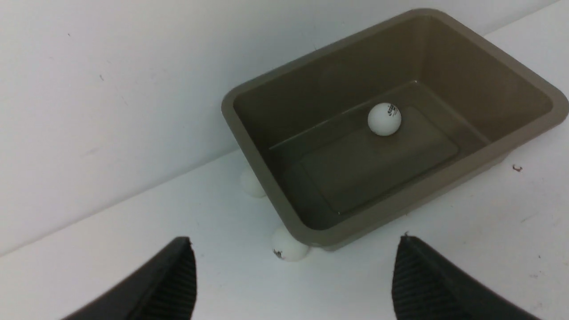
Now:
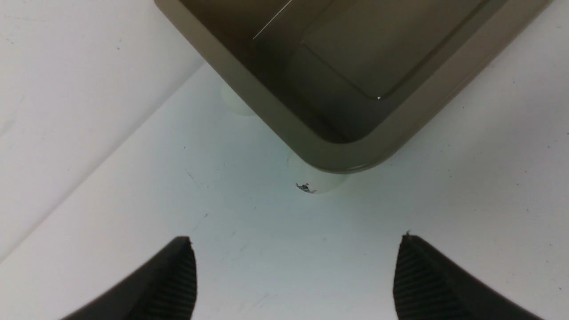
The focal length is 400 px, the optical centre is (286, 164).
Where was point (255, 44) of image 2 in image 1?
[269, 152]
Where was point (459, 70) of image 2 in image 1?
[383, 209]
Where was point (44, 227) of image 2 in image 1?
[70, 230]
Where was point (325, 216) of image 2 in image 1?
[285, 277]
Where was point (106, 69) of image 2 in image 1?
[169, 138]
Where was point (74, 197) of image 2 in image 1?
[102, 215]
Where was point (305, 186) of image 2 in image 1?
[279, 252]
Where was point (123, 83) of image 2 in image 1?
[174, 149]
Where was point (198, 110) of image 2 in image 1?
[216, 183]
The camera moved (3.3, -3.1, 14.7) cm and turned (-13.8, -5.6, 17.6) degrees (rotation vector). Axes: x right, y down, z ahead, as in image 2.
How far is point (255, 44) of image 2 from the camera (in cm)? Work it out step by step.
Match in image 1: (269, 152)
Lens distortion: small
With the camera's turn undone = (269, 152) rotated by (13.8, 5.6, -17.6) degrees = (290, 54)
Parallax in x = 290 - 255 = 35 px
Pixels from centre = 290 - 286 = 4 px
Depth = (focal length · move right - pixels from centre · move ahead) / parallax = (400 · 3.3 - 4 · 14.7) / 35 = (1320 - 58.8) / 35 = 1261.2 / 35 = 36.0 cm
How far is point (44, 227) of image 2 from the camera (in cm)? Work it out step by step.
Match in image 1: (70, 230)
Lens distortion: small
With the camera's turn undone = (70, 230) rotated by (13.8, 5.6, -17.6) degrees = (136, 186)
Parallax in x = 136 - 44 = 92 px
Pixels from centre = 136 - 286 = -150 px
Depth = (focal length · move right - pixels from centre · move ahead) / parallax = (400 · 3.3 - (-150) · 14.7) / 92 = (1320 - (-2205)) / 92 = 3525 / 92 = 38.3 cm
